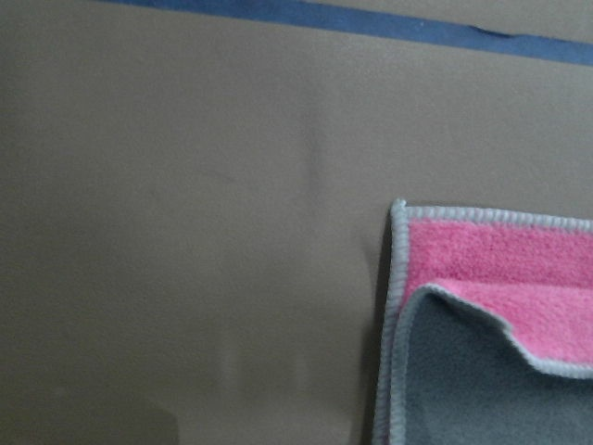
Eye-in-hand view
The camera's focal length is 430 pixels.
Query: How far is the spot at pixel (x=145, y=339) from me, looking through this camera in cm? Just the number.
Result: 14.9
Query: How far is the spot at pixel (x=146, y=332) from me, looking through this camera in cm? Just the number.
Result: 14.9
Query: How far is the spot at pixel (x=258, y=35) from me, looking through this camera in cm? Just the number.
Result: 16.2
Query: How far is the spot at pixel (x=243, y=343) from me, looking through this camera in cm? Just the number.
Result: 15.5
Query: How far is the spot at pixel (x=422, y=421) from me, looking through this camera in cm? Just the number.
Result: 16.3
